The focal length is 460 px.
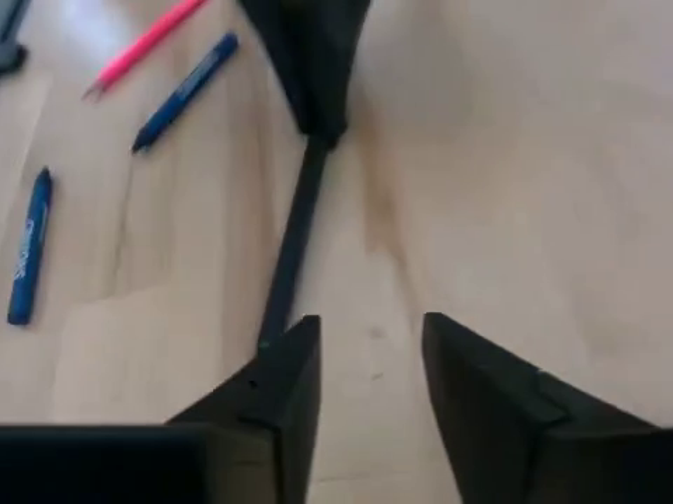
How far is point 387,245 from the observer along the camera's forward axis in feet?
0.563

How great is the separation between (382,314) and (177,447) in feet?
0.419

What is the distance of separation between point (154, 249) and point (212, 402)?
0.146m

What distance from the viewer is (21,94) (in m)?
0.278

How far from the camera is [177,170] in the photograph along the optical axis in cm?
21.5

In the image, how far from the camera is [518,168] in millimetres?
176

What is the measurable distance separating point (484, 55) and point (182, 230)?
15.8 centimetres

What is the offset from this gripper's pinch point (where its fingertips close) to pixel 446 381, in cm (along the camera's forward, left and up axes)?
(-2.0, -1.3, -0.6)

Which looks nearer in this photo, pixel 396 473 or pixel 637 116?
pixel 396 473

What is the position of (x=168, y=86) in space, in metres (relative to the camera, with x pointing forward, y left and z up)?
(0.248, 0.093, 0.092)

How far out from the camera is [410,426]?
13.9 cm

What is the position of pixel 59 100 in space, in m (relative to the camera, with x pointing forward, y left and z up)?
(0.265, 0.165, 0.091)

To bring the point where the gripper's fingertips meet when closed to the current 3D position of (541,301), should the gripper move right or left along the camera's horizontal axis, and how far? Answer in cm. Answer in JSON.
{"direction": "right", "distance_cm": 5.9}

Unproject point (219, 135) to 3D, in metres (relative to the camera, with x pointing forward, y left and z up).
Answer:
(0.221, 0.057, 0.057)

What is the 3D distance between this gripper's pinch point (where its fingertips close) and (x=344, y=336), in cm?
5.0

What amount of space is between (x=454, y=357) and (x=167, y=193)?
0.547ft

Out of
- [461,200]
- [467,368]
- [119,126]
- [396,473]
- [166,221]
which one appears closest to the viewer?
[467,368]

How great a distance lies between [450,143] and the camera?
0.619ft

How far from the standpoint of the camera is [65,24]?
1.014ft

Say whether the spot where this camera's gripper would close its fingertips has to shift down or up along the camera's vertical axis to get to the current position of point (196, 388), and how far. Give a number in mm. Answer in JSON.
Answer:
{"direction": "down", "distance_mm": 29}

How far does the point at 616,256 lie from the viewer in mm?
152

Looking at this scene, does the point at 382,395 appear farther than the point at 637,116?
No

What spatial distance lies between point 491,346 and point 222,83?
208 millimetres

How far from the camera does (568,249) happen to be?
15.6 cm

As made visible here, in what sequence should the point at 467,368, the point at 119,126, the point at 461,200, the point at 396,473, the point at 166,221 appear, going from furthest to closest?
1. the point at 119,126
2. the point at 166,221
3. the point at 461,200
4. the point at 396,473
5. the point at 467,368

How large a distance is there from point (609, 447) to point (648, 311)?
0.118 meters

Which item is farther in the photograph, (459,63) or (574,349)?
(459,63)
